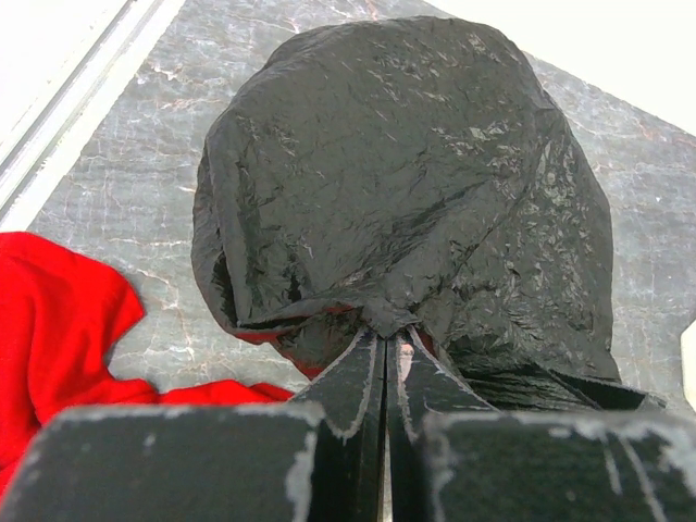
Find the distance between the surface at <275, 73> and the camera. Measure in centimeters. Roughly is fine.
Answer: 27
What depth does the camera see the surface at <408, 344> at? Measure in centimeters. Roughly is fine.
Answer: 11
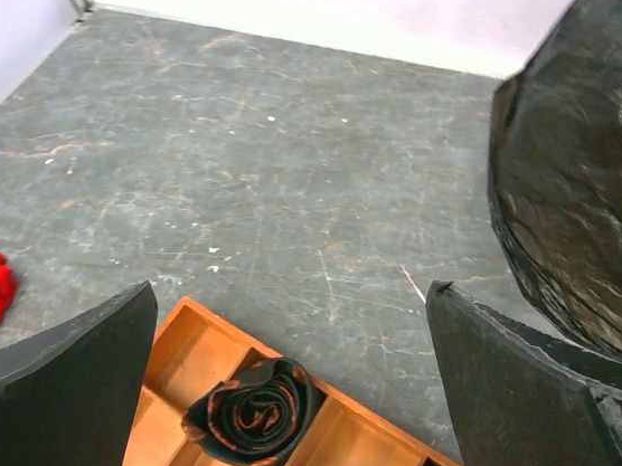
Find the distance between the surface at <533, 368> and the camera. Measure in centimeters. Roughly is fine.
Answer: 9
What depth does the camera see the surface at <175, 374> at? Measure in centimeters. Roughly is fine.
Answer: 47
